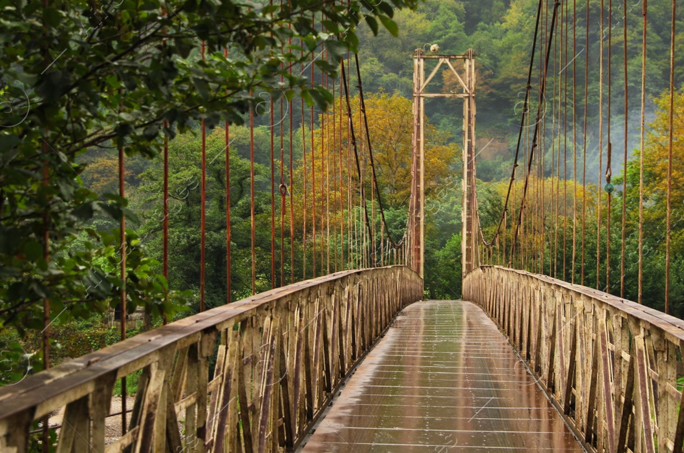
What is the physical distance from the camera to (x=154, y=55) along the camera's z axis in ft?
5.82

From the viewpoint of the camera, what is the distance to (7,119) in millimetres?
1744

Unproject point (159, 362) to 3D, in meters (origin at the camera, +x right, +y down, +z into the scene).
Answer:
(-0.41, 0.30, 1.86)

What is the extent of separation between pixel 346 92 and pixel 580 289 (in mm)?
4087

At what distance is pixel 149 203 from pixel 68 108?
19403mm

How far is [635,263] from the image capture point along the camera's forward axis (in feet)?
70.5

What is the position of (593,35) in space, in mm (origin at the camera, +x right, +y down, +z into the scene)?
(12022, -9132, 38638)

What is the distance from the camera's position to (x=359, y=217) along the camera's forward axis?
20754 mm

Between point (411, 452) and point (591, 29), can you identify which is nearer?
point (411, 452)

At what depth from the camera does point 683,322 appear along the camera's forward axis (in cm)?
247

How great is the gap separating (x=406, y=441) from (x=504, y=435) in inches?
20.0

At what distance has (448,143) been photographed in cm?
4346

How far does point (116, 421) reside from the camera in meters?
14.2

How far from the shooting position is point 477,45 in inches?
1560

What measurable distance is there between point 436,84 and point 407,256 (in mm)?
26016

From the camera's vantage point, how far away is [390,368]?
20.2 feet

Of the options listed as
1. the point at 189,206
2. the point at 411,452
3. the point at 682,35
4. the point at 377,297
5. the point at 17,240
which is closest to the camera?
the point at 17,240

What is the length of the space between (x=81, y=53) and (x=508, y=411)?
133 inches

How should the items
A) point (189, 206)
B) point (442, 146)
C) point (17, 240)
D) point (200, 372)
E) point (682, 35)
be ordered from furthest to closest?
point (442, 146)
point (682, 35)
point (189, 206)
point (200, 372)
point (17, 240)

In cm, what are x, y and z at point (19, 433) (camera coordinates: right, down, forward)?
(-48, 31, 125)

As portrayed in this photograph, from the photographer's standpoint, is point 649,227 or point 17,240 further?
point 649,227

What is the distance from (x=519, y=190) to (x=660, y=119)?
29.0 feet

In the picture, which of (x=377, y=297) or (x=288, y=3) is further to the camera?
(x=377, y=297)
